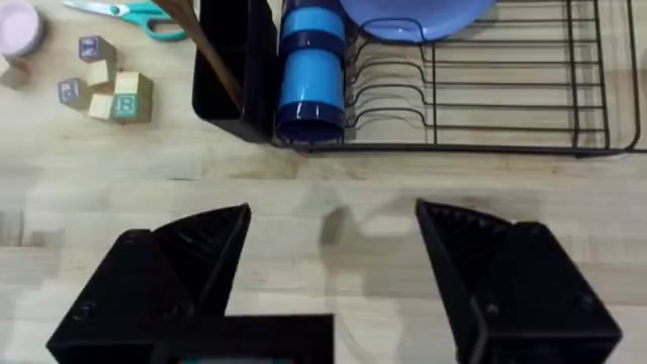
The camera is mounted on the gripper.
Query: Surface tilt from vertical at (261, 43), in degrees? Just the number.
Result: 3
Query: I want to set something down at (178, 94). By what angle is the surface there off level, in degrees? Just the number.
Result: 0
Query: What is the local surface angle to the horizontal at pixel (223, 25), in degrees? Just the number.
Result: 80
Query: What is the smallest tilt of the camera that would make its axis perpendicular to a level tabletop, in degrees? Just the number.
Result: 11
